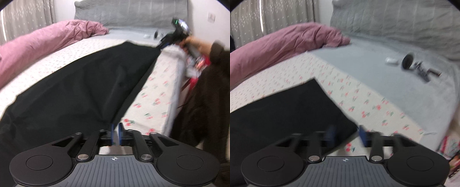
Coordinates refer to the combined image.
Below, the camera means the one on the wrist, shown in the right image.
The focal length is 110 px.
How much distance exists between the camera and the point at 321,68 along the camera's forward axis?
0.391 m

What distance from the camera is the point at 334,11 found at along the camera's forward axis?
1.147m

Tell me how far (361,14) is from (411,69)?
0.837m

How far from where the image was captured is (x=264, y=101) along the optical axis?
23.5 centimetres

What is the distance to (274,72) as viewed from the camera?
1.428 feet

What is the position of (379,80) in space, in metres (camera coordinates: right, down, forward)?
(0.097, -0.058, 0.296)

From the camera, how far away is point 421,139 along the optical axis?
144 millimetres

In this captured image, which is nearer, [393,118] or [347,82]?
[393,118]

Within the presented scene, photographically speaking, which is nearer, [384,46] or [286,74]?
[286,74]

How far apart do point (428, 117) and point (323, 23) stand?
7.875 feet

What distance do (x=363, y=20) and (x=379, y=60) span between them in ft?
2.245

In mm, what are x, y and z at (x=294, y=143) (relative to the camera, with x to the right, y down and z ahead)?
(-37, 31, 68)

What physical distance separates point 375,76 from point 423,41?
0.489m

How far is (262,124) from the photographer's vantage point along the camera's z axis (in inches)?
6.92

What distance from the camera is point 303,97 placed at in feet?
0.788

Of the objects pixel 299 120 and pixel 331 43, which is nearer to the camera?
pixel 299 120

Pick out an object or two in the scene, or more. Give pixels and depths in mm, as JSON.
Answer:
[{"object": "small white case", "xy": [391, 60], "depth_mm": 406}, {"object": "grey bed cover", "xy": [373, 71], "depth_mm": 347}]

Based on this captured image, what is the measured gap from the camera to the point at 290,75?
0.368m
